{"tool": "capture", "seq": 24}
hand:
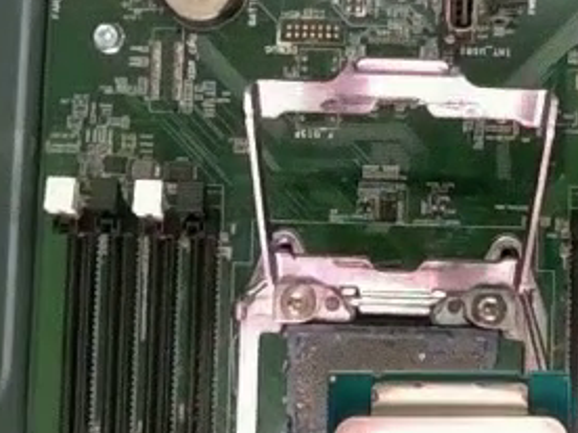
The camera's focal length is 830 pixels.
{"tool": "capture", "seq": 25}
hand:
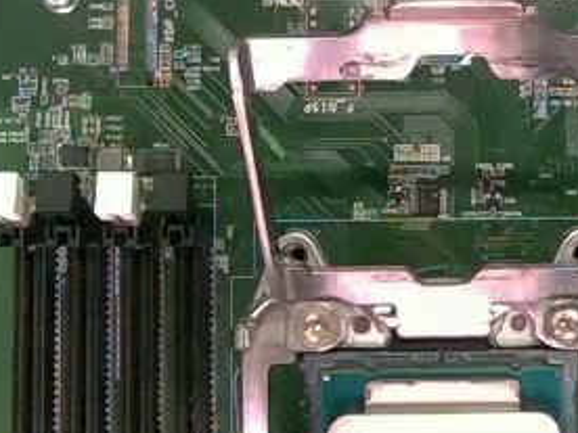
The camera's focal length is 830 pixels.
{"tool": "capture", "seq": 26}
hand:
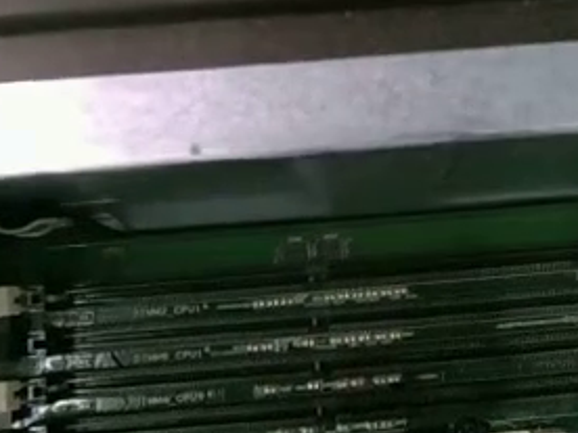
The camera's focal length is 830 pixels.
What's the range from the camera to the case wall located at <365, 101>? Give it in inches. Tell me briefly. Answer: 2 in or so.
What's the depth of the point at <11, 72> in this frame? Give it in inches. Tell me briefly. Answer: About 2 in from the camera.
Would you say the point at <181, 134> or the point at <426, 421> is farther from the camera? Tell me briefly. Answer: The point at <426, 421>, by depth.
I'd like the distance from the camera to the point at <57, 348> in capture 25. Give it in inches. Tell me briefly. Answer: Roughly 7 in from the viewpoint.
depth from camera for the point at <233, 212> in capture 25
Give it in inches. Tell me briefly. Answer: 7 in from the camera.
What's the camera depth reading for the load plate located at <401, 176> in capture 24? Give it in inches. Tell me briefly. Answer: Close to 8 in.
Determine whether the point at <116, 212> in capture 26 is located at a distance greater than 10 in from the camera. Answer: no
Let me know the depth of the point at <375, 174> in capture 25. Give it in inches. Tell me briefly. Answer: About 6 in from the camera.
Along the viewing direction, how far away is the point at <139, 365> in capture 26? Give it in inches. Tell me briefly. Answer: Estimated at 8 in.
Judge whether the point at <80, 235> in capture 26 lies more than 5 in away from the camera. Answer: yes
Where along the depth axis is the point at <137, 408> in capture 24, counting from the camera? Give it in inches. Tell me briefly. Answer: About 9 in from the camera.
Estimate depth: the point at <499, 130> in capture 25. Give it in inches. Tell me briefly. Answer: Depth: 6 in.
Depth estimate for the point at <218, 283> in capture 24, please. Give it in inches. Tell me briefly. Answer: Approximately 8 in.
